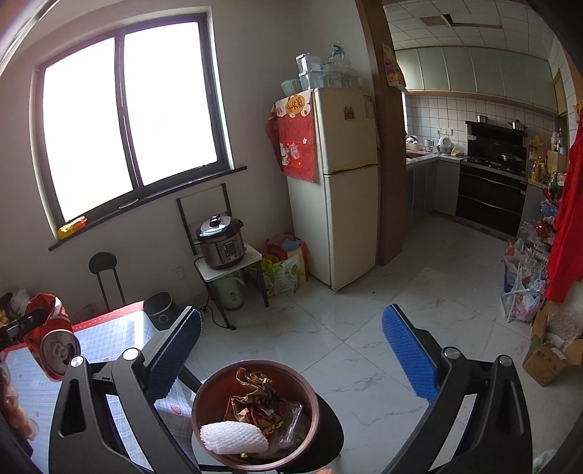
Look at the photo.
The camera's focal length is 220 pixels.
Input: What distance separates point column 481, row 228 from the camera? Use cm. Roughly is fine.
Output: 197 centimeters, roughly.
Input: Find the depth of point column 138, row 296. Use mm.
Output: 1352 millimeters from the camera.
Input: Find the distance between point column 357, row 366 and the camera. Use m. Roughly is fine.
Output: Maybe 1.05 meters.
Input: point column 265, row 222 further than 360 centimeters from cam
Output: No
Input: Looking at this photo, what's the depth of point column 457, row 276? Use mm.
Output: That's 1493 millimeters.
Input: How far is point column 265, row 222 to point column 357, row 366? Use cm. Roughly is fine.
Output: approx 125 centimeters
